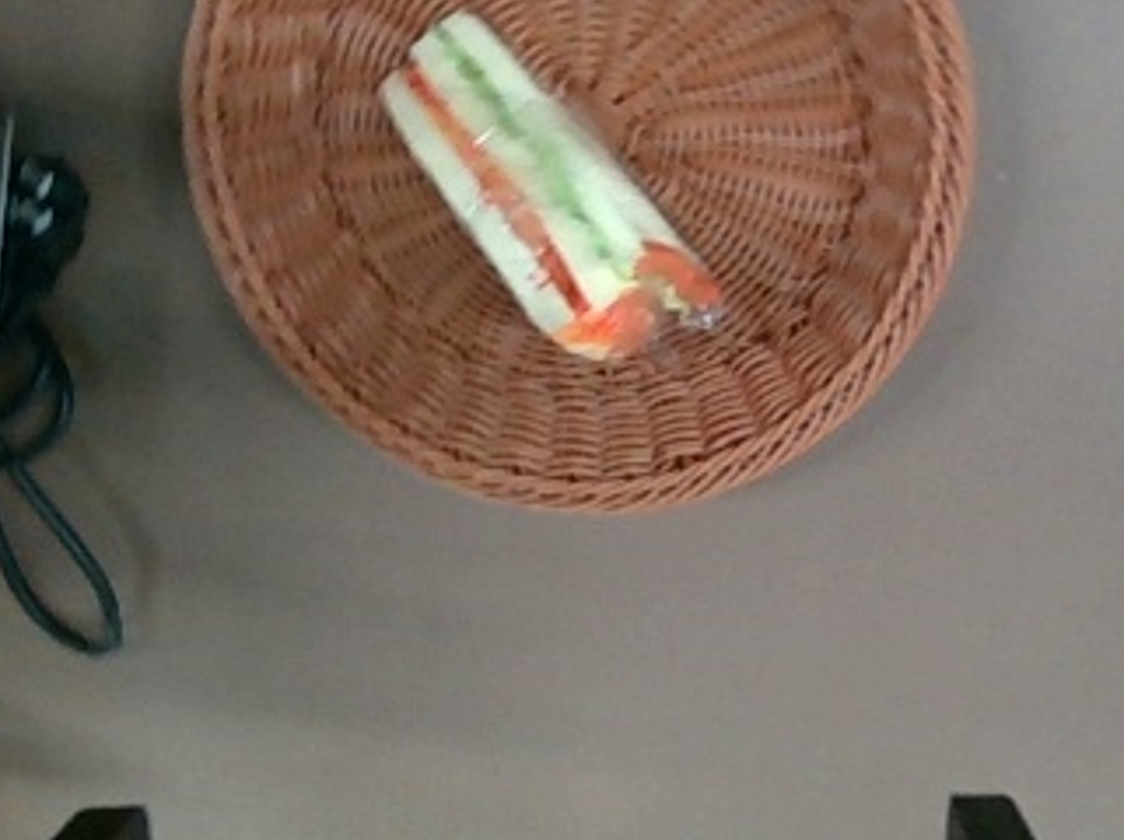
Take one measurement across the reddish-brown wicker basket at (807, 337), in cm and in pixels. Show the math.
True span ≈ 29.2 cm
Opposite edges: (183, 119), (971, 119)
Span in pixels = 971 - 183 = 788 px
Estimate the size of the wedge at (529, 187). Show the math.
True span ≈ 14.6 cm
Opposite edges: (414, 47), (654, 338)
Span in pixels = sqrt((654 - 414)^2 + (338 - 47)^2) = 377 px
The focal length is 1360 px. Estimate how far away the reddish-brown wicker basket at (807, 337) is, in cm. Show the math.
Depth = focal length * true span / span in pixels = 1360 * 29.2 / 788 = 50.4 cm
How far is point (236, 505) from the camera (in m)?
0.613
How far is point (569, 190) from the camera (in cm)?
46.3
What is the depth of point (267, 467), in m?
0.607
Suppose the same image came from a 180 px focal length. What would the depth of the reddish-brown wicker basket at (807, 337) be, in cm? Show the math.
Depth = focal length * true span / span in pixels = 180 * 29.2 / 788 = 6.7 cm
